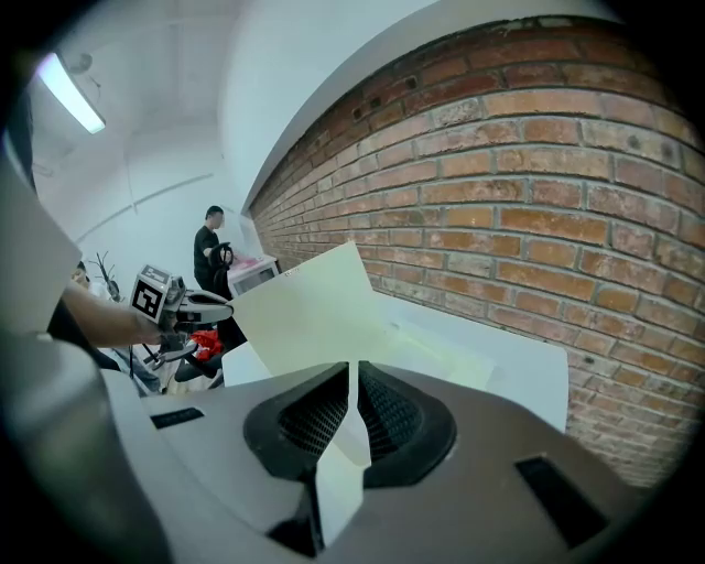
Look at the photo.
does the surface at [491, 370] sit further than 10cm away from the lens
(Y/N)
Answer:
Y
Farther one, the surface at [283, 166] or the surface at [247, 300]?
Answer:
the surface at [283, 166]
What's the z-distance of the surface at [238, 150] from the camera?
Answer:
about 98.0cm
Find the depth of the surface at [247, 238].
Answer:
about 221.7cm
Which is closer to where the photo was taken from, the surface at [271, 301] or the surface at [369, 246]?
Answer:
the surface at [271, 301]
